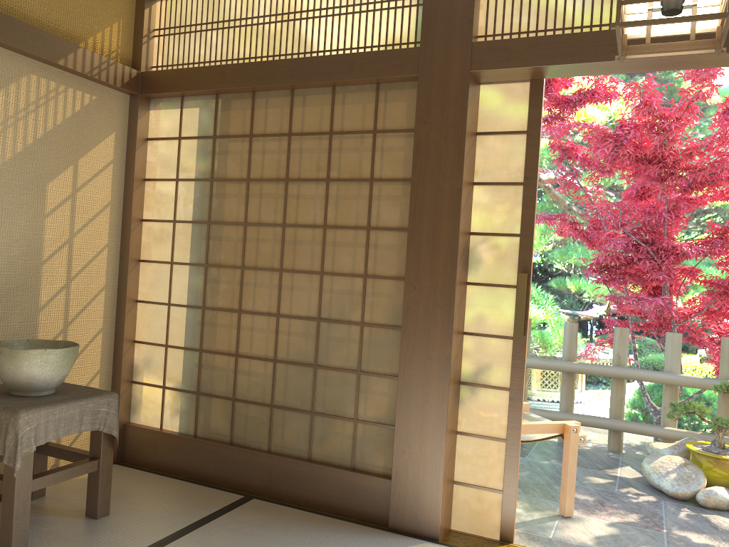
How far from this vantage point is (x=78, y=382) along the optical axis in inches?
143

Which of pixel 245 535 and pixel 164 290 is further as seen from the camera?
pixel 164 290

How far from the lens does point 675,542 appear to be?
3.42 m

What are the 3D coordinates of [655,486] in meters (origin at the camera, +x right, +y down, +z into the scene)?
(1.97, 1.45, 4.28)

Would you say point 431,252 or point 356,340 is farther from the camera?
point 356,340

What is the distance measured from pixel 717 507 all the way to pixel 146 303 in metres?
3.77

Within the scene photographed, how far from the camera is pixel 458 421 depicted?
3168 mm

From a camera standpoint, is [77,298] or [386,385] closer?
[386,385]

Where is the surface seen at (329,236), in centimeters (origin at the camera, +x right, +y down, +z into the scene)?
(-18, -20, 336)

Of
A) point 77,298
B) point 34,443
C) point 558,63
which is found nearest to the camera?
point 34,443

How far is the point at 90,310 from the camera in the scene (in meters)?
3.67

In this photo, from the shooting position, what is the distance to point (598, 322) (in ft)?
28.4

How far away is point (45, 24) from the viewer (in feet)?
10.8

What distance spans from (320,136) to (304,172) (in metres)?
0.21

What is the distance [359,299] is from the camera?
3284 mm

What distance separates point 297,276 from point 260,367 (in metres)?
0.56

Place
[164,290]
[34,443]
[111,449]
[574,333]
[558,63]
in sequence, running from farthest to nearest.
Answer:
1. [574,333]
2. [164,290]
3. [111,449]
4. [558,63]
5. [34,443]

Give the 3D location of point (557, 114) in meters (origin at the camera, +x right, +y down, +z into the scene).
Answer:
(1.86, -1.53, 6.09)

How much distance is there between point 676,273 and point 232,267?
4.27 meters

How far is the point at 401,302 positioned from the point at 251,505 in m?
1.31

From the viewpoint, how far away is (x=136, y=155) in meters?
3.82

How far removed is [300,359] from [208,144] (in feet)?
4.53

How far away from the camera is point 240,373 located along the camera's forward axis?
3.58 metres
